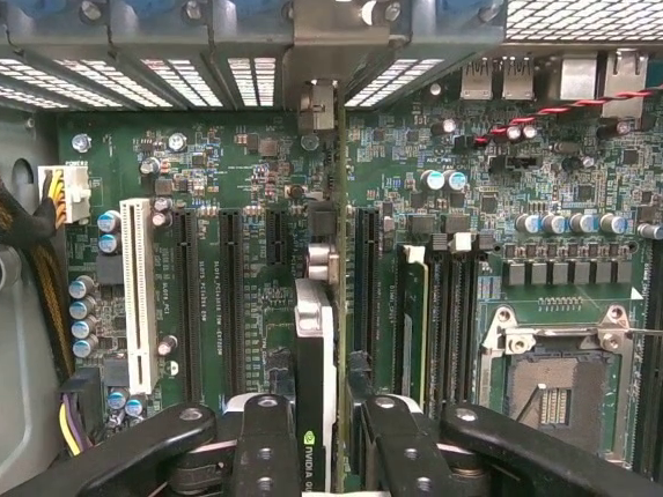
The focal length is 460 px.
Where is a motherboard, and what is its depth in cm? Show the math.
Location: (496, 259)
Edge pixels: (67, 247), (652, 279)
Span in pixels = √((652 - 67)² + (279 - 247)²) = 586 px
Real span ≈ 27.8 cm
Distance = focal length · real span / span in pixels = 460 · 27.8 / 586 = 21.8 cm
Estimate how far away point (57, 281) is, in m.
0.195
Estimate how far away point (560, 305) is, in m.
0.218
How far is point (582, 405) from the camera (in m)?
0.224
